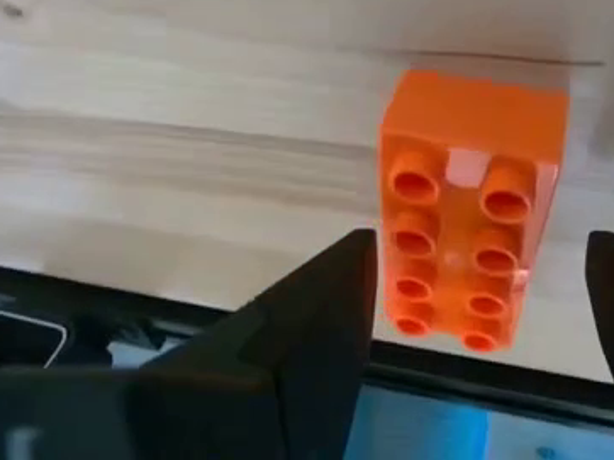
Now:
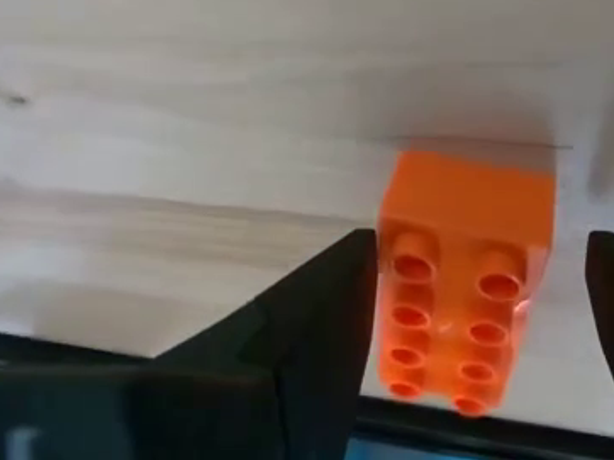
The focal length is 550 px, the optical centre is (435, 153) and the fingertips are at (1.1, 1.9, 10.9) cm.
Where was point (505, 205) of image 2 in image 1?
[516, 121]
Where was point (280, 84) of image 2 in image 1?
out of view
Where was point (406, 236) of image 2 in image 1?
[408, 153]
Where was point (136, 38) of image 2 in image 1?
out of view
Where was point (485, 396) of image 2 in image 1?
[496, 331]
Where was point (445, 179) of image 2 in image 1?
[452, 94]
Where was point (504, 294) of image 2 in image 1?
[512, 215]
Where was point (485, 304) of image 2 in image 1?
[493, 227]
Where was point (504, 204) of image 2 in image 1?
[515, 120]
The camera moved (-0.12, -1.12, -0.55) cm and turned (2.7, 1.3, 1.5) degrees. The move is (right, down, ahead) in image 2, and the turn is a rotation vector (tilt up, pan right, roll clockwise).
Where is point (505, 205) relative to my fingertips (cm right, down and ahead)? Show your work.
In image 1: (516, 121)
Lens distortion: small
Without the rotation = (516, 121) rotated by (-2.7, -1.3, -1.5) degrees = (503, 145)
Shift in y = 145 − 205 = -60 px
Pixels from centre = 145 − 153 = -8 px
Depth = (focal length × move down − pixels from centre × move ahead) ÷ shift = (550 × (-1.12) − (-8) × (-0.55)) ÷ (-60) = (-616 − 4.4) ÷ (-60) = -620.4 ÷ (-60) = 10.3 cm
Right of the camera = (x − centre x) × depth ÷ focal length = (505 − 435) × 10.3 ÷ 550 = 1.3 cm
Down from the camera = (y − centre y) × depth ÷ focal length = (205 − 153) × 10.3 ÷ 550 = 1.0 cm
Offset = (right, down, depth) − fingertips = (1.3, 1.0, 10.3) − (1.1, 1.9, 10.9) = (0.2, -0.9, -0.6) cm
Between the fingers? maybe
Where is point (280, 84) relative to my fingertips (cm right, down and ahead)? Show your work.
In image 1: out of view, so can't triangulate
Estimated depth ≈ 10.9 cm
Right of the camera = (x − centre x) × depth ÷ focal length = (280 − 435) × 10.9 ÷ 550 = -3.1 cm
Down from the camera = (y − centre y) × depth ÷ focal length = (84 − 153) × 10.9 ÷ 550 = -1.4 cm
Offset = (right, down, depth) − fingertips = (-3.1, -1.4, 10.9) − (1.1, 1.9, 10.9) = (-4.2, -3.3, 0.0) cm
Between the fingers? no
